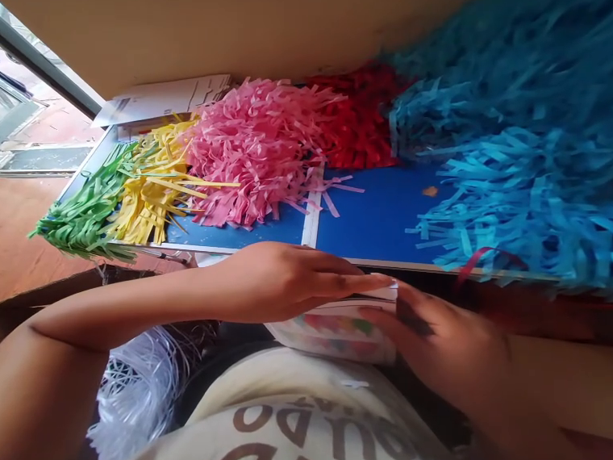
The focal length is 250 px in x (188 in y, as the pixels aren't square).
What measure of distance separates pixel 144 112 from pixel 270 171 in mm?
451

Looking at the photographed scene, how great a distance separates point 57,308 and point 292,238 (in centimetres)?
30.9

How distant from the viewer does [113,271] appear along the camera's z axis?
1.718 feet

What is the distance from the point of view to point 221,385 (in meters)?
0.374

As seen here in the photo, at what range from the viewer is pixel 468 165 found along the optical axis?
422 millimetres

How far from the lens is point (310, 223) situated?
1.398 feet

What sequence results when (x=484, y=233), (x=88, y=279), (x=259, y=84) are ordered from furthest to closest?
(x=88, y=279), (x=259, y=84), (x=484, y=233)

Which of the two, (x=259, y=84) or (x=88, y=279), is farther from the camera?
(x=88, y=279)

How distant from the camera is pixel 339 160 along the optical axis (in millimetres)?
477

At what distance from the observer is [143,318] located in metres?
0.201

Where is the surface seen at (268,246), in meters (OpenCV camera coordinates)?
(-0.031, 0.017, 0.204)

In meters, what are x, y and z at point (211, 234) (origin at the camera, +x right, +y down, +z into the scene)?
(-0.170, 0.011, 0.432)

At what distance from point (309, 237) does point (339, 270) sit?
7.93 inches

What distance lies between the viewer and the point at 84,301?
21.7cm

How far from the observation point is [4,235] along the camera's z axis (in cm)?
105.9

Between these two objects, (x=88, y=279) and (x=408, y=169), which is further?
(x=88, y=279)

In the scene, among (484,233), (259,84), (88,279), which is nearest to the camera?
(484,233)

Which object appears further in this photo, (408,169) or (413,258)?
(408,169)

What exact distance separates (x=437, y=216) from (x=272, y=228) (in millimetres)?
248

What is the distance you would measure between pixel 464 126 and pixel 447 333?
41.9cm

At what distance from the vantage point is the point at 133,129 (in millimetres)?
579

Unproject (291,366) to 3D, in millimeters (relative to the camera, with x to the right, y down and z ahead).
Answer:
(-24, 244, 365)

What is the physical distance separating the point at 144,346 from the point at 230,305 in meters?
0.429
